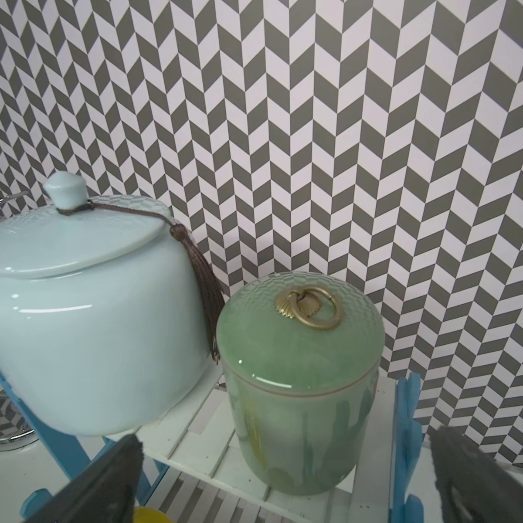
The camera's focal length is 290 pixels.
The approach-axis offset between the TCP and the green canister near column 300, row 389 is 21mm.
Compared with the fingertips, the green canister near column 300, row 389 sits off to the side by 8mm to the right.
